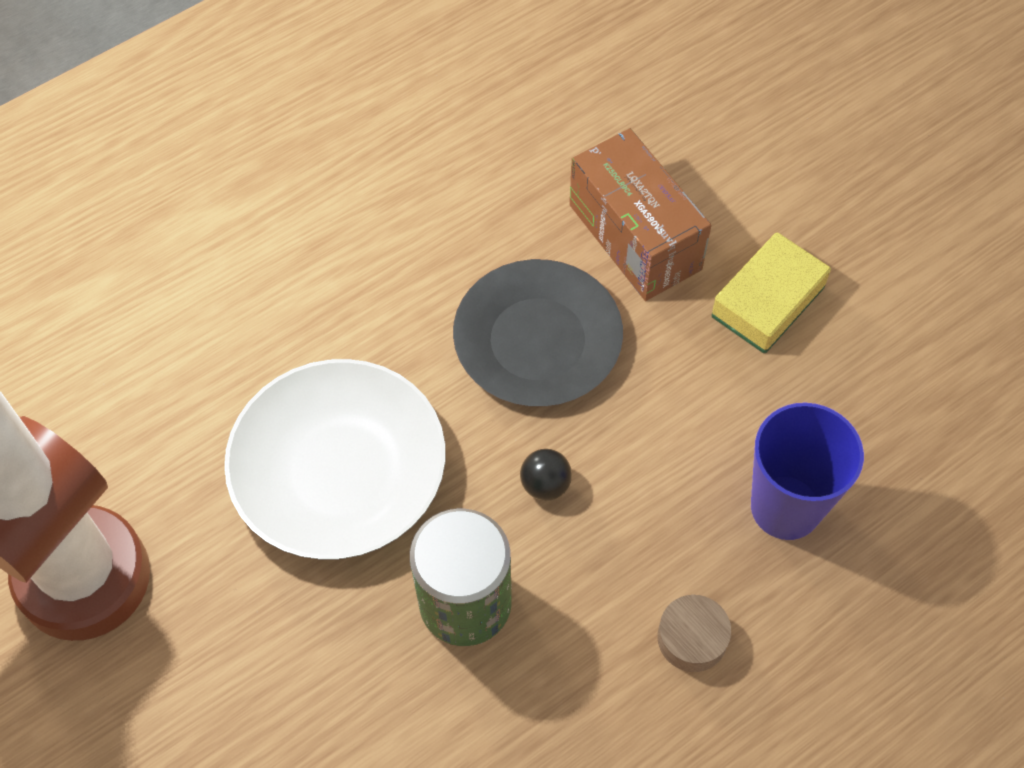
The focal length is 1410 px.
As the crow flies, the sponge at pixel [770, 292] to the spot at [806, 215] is 0.12 meters.
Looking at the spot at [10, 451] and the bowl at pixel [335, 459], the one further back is the bowl at pixel [335, 459].
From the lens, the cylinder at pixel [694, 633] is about 1.09 meters away.
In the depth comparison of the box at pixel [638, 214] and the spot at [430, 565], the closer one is the spot at [430, 565].
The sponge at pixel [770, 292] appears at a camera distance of 1.23 meters.
